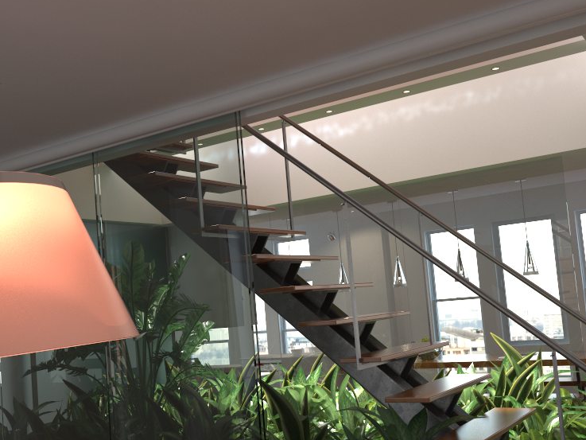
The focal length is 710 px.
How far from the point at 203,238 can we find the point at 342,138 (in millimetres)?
2551

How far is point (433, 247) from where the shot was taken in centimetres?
516

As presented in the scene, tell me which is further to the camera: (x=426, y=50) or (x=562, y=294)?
(x=562, y=294)

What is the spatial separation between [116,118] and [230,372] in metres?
1.27

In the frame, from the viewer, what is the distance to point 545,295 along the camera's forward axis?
330 centimetres

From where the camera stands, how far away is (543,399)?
4.24 metres

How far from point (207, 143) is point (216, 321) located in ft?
2.59

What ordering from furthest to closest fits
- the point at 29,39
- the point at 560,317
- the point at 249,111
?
1. the point at 560,317
2. the point at 249,111
3. the point at 29,39

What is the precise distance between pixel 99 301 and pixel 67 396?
9.62ft

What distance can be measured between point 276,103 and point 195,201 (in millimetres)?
571

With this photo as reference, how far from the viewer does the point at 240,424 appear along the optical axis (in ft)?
9.78

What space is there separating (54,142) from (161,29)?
1.52 m

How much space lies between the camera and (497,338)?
437 cm

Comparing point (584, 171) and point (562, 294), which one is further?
point (584, 171)

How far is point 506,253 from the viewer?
4.87m

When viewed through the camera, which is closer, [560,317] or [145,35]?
[145,35]

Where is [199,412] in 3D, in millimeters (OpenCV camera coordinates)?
(-415, 858, 3109)

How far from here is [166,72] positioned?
271 cm

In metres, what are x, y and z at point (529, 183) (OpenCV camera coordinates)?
(1.61, -0.25, 4.81)

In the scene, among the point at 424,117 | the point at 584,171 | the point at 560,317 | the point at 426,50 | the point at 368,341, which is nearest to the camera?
the point at 426,50

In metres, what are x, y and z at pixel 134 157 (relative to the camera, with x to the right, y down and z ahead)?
(-0.76, -0.30, 3.42)

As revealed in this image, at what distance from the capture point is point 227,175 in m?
3.09

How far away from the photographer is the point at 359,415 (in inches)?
149
